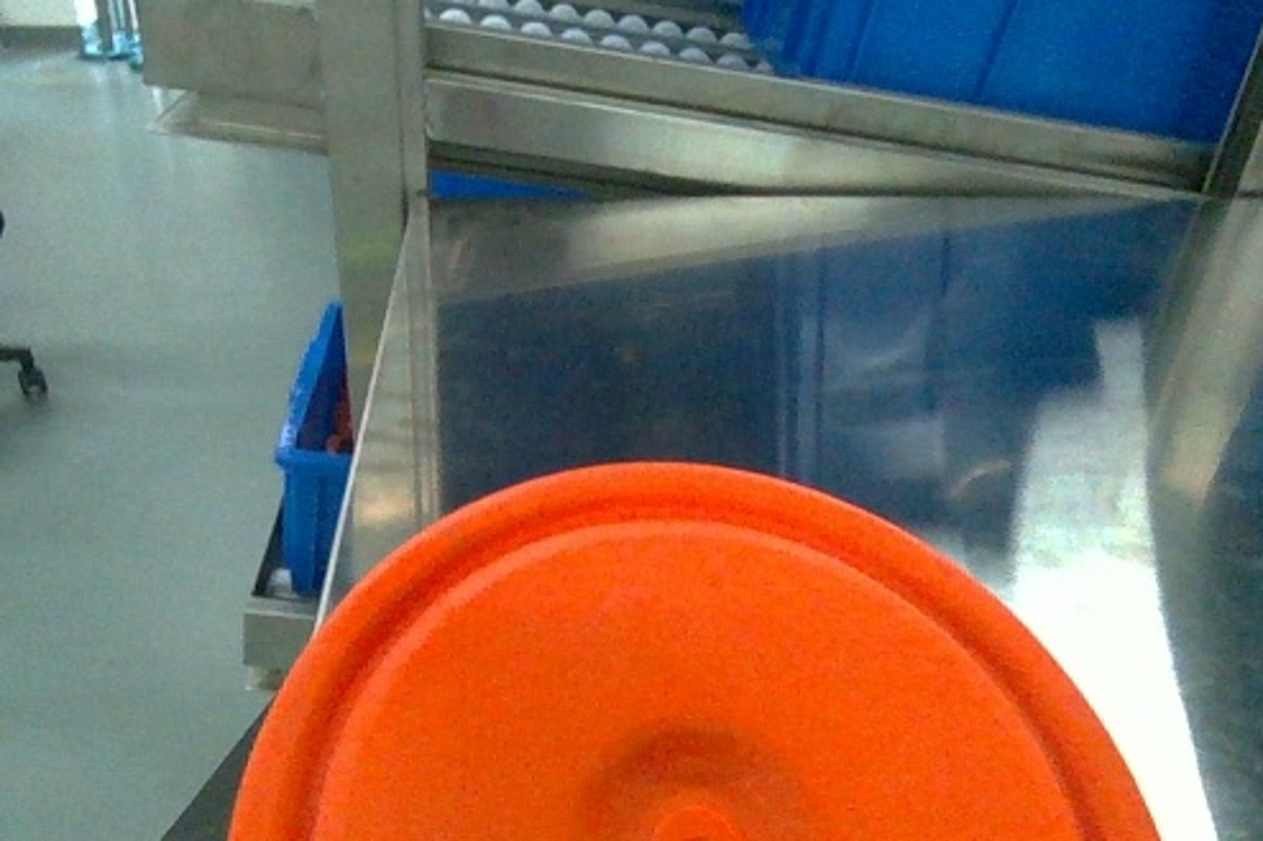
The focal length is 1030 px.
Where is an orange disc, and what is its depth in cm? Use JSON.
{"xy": [663, 745], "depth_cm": 6.6}
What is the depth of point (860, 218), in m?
0.680
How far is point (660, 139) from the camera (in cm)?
70.6
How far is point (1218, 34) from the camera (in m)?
0.738
